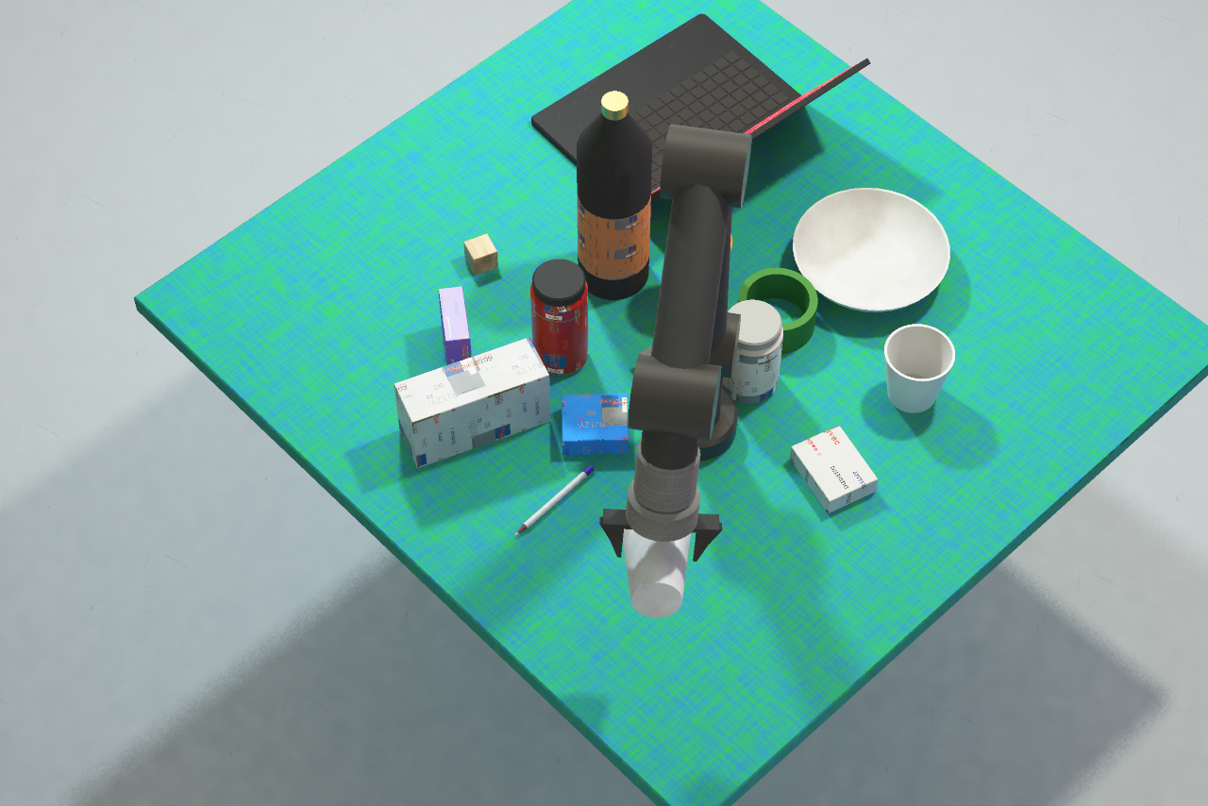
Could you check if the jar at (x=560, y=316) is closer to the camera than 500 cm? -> yes
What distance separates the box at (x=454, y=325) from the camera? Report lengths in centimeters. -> around 270 cm
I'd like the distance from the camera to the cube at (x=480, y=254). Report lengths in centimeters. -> around 281 cm
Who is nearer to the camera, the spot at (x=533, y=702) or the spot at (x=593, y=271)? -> the spot at (x=593, y=271)
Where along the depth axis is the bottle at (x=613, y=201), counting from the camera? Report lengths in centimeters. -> around 266 cm
